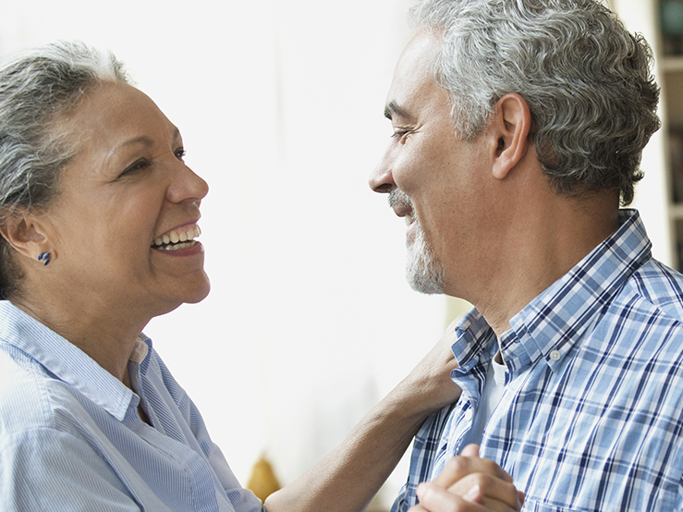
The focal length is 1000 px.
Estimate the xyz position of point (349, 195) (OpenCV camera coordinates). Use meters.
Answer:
(0.03, -0.20, 3.32)

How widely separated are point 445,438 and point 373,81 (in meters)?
2.04

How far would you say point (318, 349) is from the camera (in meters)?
3.33

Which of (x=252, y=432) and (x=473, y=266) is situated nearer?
(x=473, y=266)

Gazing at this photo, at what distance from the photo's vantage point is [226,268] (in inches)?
131

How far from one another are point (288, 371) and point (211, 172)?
705 mm

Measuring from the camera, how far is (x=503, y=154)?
133 centimetres

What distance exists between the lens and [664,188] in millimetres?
3131

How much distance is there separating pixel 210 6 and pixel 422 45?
6.64 ft

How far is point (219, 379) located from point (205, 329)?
6.8 inches

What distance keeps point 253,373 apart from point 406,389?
1834mm

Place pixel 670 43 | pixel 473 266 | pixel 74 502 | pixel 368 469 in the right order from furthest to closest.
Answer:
1. pixel 670 43
2. pixel 368 469
3. pixel 473 266
4. pixel 74 502

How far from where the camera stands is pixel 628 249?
1272mm

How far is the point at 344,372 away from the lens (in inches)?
131

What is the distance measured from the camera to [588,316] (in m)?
1.23

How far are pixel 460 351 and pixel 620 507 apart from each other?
41 centimetres

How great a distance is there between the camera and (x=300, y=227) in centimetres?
333

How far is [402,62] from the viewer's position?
1.47m

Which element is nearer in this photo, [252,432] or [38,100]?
[38,100]

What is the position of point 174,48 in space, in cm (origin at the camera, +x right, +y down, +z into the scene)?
(-54, -68, 332)

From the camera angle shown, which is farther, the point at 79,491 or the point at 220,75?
the point at 220,75

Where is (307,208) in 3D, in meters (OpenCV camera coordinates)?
(-0.11, -0.16, 3.33)

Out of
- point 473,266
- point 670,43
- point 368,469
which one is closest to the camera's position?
point 473,266
